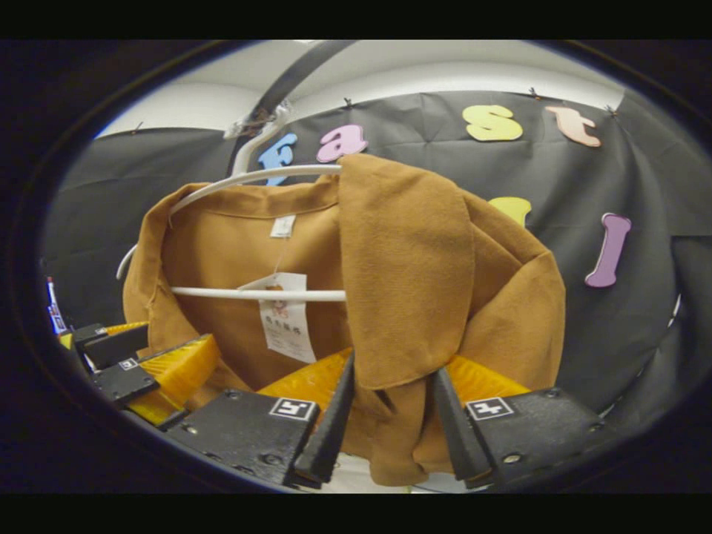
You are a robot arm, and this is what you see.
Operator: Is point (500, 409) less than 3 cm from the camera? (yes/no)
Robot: No
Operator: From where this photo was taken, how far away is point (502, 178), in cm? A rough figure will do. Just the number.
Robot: 51
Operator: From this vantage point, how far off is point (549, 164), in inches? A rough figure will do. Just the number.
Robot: 16
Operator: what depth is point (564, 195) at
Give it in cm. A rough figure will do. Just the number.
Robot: 41
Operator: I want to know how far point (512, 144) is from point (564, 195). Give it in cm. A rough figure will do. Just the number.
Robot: 25
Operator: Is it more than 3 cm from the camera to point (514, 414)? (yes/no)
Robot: Yes
